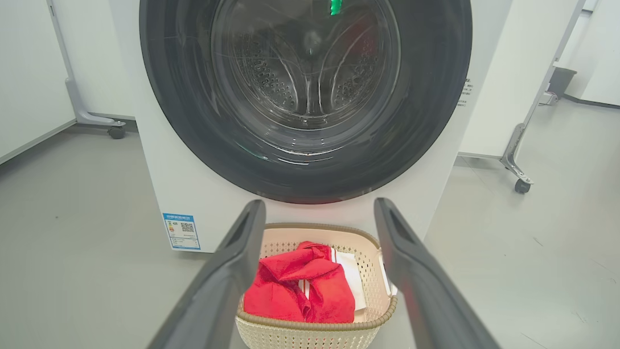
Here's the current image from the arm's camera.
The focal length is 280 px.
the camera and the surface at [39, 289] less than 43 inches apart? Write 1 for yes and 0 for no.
1

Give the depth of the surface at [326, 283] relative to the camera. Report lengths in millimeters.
500 millimeters

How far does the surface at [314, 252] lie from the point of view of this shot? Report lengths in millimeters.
554 millimeters

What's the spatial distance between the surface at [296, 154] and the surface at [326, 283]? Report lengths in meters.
0.243 meters

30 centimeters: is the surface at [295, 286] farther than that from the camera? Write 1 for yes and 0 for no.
1

